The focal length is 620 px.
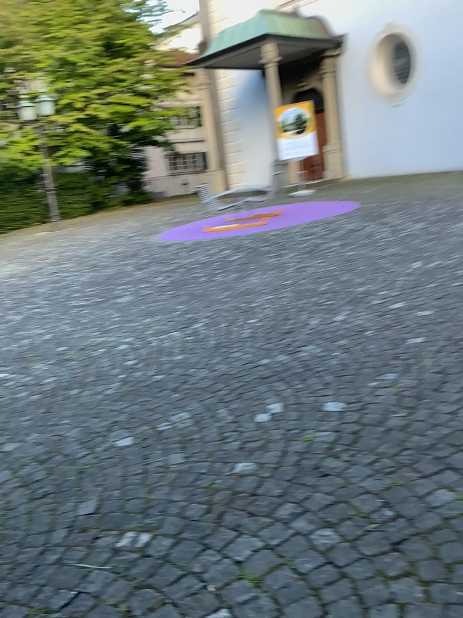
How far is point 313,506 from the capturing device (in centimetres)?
226

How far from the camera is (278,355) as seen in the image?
3934 mm

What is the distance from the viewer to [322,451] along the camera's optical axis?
105 inches

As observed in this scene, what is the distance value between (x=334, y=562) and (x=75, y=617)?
0.81 metres

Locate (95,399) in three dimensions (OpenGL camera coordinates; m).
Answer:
(-0.82, -0.54, -3.77)

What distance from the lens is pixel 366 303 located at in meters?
4.74

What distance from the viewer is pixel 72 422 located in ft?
11.4

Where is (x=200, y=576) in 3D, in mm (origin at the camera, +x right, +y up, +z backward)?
(-99, -851, -2004)

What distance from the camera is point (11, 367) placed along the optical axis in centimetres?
475

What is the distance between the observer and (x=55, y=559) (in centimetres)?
226

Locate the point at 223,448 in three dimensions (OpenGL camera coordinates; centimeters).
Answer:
(-4, -64, -286)

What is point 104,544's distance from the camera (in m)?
2.28

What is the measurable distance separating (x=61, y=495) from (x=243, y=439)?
84 cm

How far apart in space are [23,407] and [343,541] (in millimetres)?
2474

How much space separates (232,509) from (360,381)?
1.24 m

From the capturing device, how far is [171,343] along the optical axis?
456 cm

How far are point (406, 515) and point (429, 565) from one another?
0.88ft
